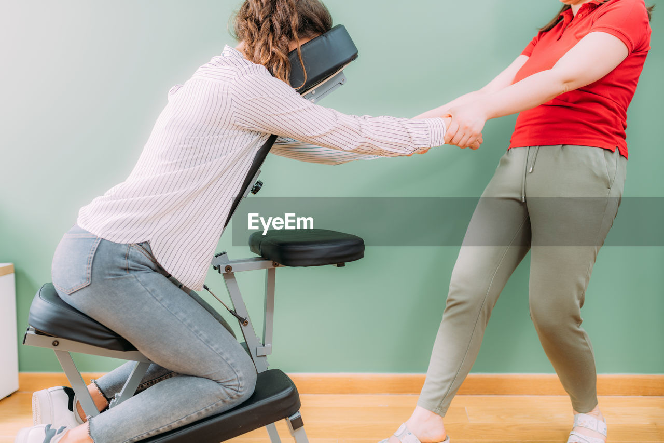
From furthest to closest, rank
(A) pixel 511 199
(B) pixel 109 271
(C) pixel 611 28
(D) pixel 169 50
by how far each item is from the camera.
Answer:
1. (D) pixel 169 50
2. (A) pixel 511 199
3. (C) pixel 611 28
4. (B) pixel 109 271

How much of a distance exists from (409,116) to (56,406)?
1362 mm

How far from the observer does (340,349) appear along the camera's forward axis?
173 cm

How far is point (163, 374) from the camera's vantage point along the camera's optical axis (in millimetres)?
1179

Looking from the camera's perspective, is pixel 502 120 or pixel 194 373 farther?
pixel 502 120

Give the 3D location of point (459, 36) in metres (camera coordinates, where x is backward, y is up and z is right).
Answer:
(-1.57, 0.64, 0.44)

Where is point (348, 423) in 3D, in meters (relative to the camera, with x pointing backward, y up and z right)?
(-1.53, -0.68, 0.06)

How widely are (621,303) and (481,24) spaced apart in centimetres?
113

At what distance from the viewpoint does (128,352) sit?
96cm

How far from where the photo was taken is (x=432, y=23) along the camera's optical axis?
1.57 m

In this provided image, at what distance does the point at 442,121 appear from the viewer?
1083 millimetres

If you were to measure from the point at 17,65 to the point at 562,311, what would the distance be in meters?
1.95

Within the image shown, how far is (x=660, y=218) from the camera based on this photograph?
1.62 metres

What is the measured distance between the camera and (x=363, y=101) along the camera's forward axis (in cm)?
162

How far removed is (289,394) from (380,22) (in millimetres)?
1243

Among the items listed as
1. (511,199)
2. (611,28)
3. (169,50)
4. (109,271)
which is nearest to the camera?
(109,271)

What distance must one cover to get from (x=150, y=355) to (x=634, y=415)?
157cm

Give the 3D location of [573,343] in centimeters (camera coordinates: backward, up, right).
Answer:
(-120, -32, 64)

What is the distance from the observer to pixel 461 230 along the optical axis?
1.67 meters

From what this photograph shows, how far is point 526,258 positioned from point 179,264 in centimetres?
126

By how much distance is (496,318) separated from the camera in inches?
66.8

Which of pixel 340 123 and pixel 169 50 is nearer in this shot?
pixel 340 123

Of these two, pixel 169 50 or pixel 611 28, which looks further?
pixel 169 50
